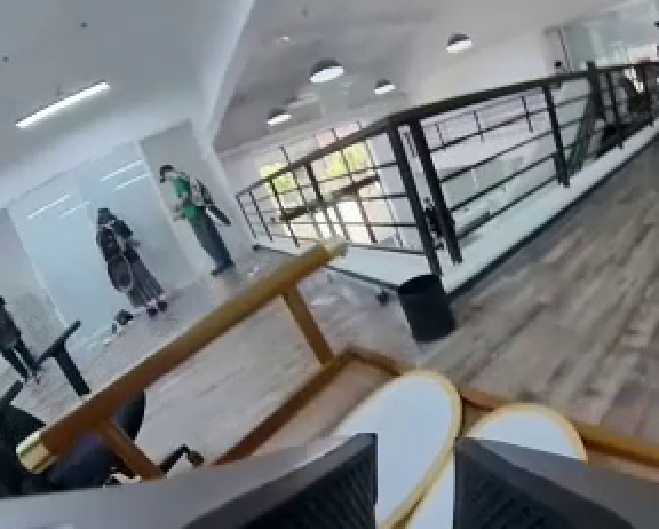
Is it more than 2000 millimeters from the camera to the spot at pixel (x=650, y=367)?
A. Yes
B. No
B
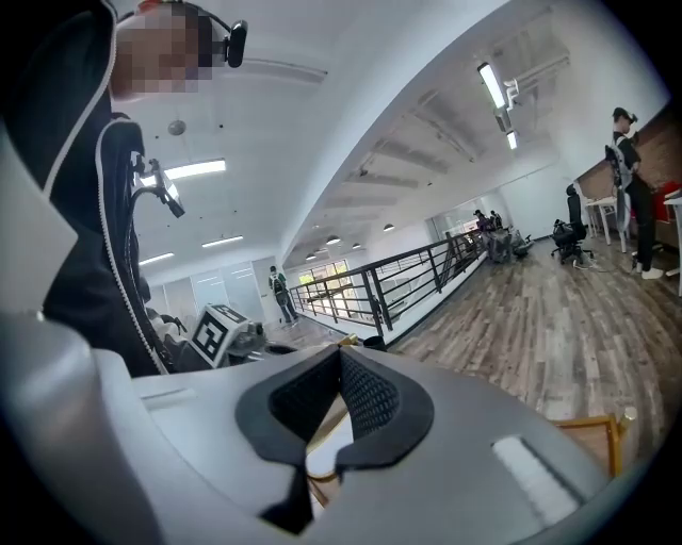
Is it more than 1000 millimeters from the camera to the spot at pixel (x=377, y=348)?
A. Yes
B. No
A
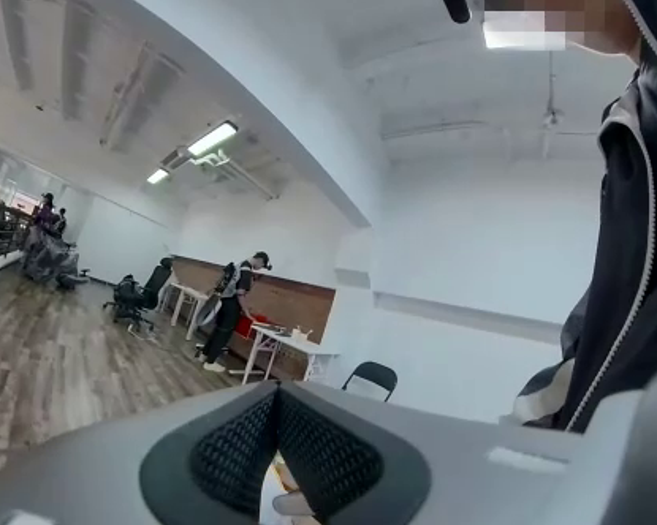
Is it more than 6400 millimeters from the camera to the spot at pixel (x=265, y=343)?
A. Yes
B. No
B
